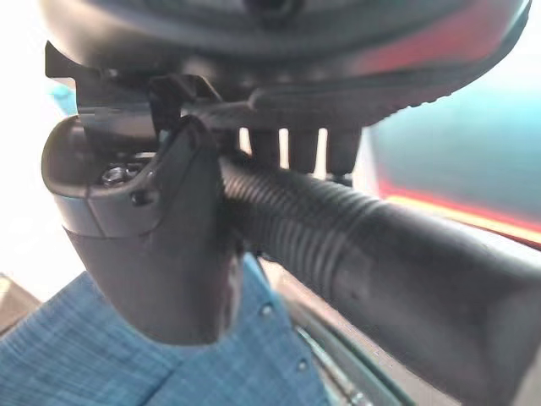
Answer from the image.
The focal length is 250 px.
Q: Report the depth value at pixel <381, 261>.
A: 63 mm
Q: I wonder if pixel <503, 246> is further away from the camera than pixel <348, 171>. Reply YES or NO.
A: NO
Q: What is the distance between the camera and pixel <202, 152>?
A: 72 mm
Q: From this vantage point, how far off is pixel <141, 258>?
A: 69 mm
Q: Distance of pixel <309, 186> from the lens?
A: 84 mm
Q: Check whether the distance from the camera to pixel <324, 273> exceeds 200 mm. Reply YES or NO.
A: NO
